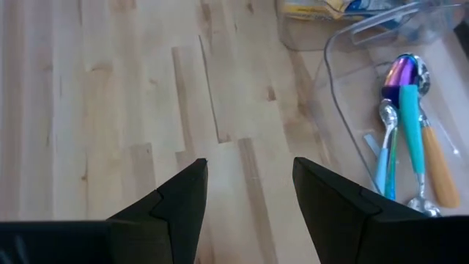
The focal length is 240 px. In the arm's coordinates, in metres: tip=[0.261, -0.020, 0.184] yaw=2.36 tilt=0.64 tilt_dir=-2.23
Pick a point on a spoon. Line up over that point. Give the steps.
Spoon: pixel (388, 113)
Where the gripper would land: (255, 188)
Gap right in the image ≈ 0.169 m
Gap up in the image ≈ 0.091 m
Image right, in the arm's axes = (cos(yaw), sin(yaw)) = (cos(2.36), sin(2.36)) = (-0.710, 0.704)
Image up, in the arm's axes = (-sin(yaw), cos(yaw)) = (-0.704, -0.710)
Move = gap right × image right + gap up × image up = 0.169 × (-0.710, 0.704) + 0.091 × (-0.704, -0.710) = (-0.184, 0.054) m
New position = tip + move = (0.261, -0.020) + (-0.184, 0.054) = (0.077, 0.034) m
Length of the move = √((-0.184)² + 0.054²) = 0.192 m
Lined up already (within 0.02 m)? 0.192 ≥ 0.02, so no
